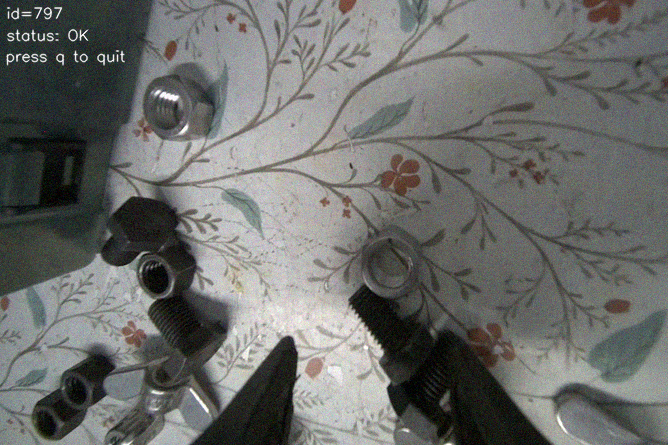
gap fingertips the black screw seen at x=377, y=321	0.5 inches.
